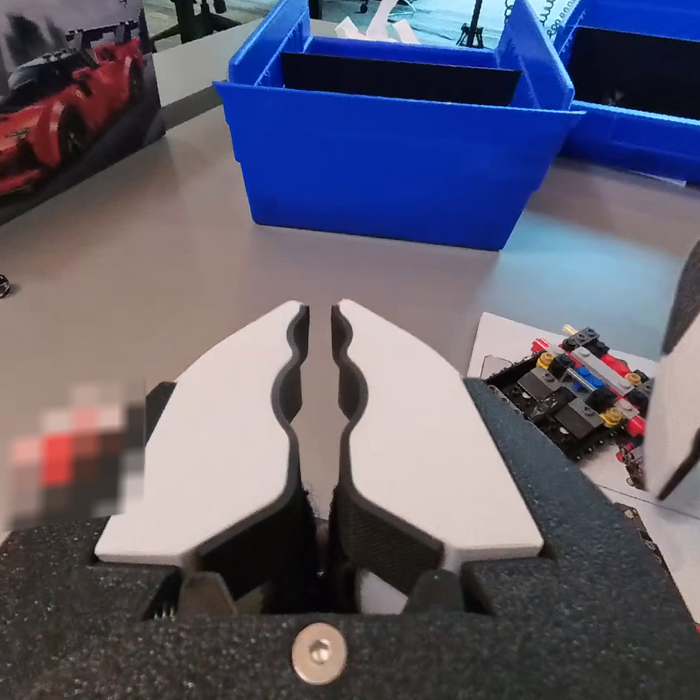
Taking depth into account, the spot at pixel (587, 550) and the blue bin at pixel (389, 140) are 25.9 cm apart.
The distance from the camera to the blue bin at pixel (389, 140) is 27.4 cm.
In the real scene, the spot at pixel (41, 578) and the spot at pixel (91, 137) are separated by 39.8 cm, point to point.
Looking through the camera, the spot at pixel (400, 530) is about 6.8 cm away.
